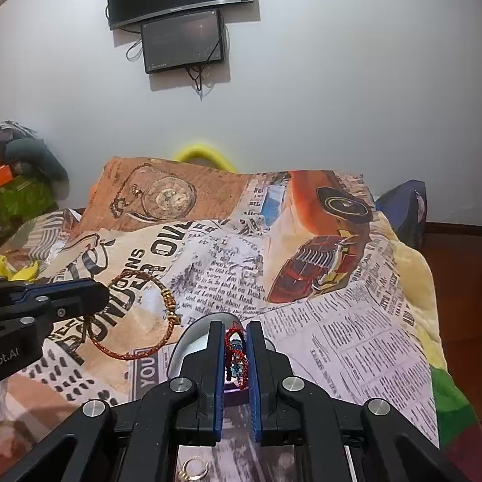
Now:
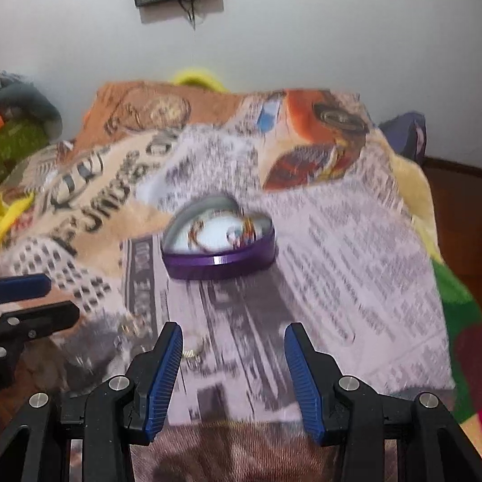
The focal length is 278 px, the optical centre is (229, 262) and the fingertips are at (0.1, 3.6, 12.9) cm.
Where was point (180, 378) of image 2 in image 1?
out of view
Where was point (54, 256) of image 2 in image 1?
[60, 362]
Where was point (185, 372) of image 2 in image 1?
out of view
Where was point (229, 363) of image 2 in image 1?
out of view
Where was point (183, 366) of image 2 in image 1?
out of view
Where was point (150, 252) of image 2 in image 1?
[155, 367]
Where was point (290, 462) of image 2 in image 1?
out of view
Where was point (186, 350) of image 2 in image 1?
[192, 473]
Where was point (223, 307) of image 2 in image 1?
[226, 436]
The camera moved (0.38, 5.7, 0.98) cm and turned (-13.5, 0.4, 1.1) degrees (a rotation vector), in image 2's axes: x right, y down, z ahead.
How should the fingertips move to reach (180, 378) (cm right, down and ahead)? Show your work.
Same point in image 1: out of view, so can't triangulate
Estimated depth ≈ 17.4 cm
Right of the camera ≈ -3.3 cm
Down from the camera ≈ 7.8 cm
From the fingertips = (right, down, depth) − fingertips = (-3.3, 7.8, 17.4) − (0.1, 3.6, 12.9) = (-3.4, 4.2, 4.5) cm
Is that point where the fingertips would close? no
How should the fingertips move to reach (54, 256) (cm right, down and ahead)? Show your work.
Same point in image 1: (60, 362)
Lens distortion: too large to triangulate
Estimated depth ≈ 24.9 cm
Right of the camera ≈ -18.4 cm
Down from the camera ≈ -0.7 cm
From the fingertips = (right, down, depth) − fingertips = (-18.4, -0.7, 24.9) − (0.1, 3.6, 12.9) = (-18.5, -4.3, 12.0) cm
Is that point where the fingertips would close? no
